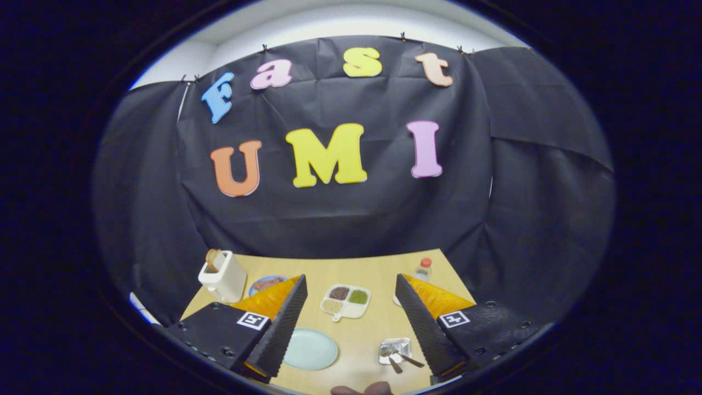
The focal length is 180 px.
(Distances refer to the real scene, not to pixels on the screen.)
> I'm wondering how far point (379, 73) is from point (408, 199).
746 millimeters
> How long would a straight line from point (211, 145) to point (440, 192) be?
1244 millimeters
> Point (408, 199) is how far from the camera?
832 millimeters
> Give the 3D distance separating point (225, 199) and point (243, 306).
919 millimeters
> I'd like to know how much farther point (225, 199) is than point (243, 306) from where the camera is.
672 millimeters
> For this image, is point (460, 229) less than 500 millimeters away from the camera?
No
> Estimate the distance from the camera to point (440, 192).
832 millimeters
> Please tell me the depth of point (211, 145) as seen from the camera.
647 millimeters
